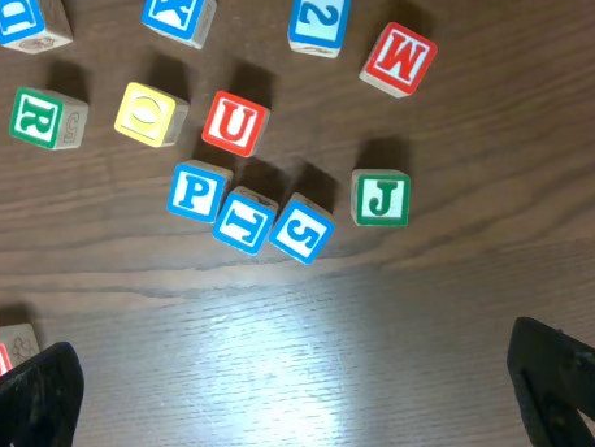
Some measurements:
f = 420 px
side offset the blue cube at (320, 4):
2.0 centimeters right
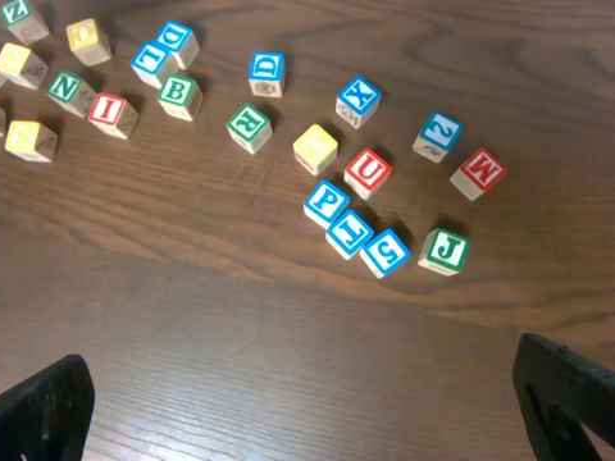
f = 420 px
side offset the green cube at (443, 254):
12.6 centimeters right
